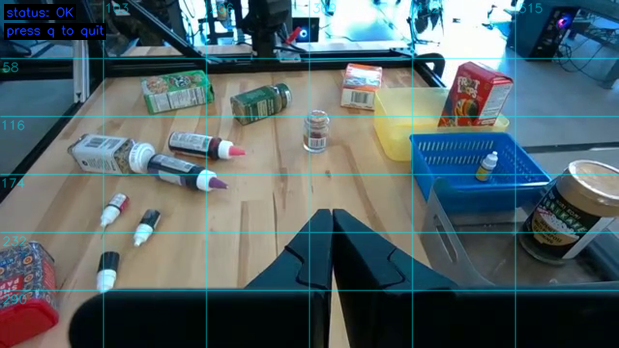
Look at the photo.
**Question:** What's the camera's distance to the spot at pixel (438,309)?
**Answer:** 3.8 cm

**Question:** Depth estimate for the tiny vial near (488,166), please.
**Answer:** 44.1 cm

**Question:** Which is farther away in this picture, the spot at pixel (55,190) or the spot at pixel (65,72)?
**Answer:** the spot at pixel (65,72)

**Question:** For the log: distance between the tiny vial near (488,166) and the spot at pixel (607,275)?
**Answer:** 17.2 cm

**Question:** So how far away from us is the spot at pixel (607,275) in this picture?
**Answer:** 34.1 cm

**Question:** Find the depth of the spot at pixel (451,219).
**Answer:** 40.5 cm

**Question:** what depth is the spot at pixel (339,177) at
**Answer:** 46.8 cm

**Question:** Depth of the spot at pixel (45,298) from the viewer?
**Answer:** 28.8 cm

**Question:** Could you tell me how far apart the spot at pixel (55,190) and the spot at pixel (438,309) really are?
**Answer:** 53.7 cm

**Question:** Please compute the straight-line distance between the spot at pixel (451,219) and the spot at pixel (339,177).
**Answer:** 16.1 cm

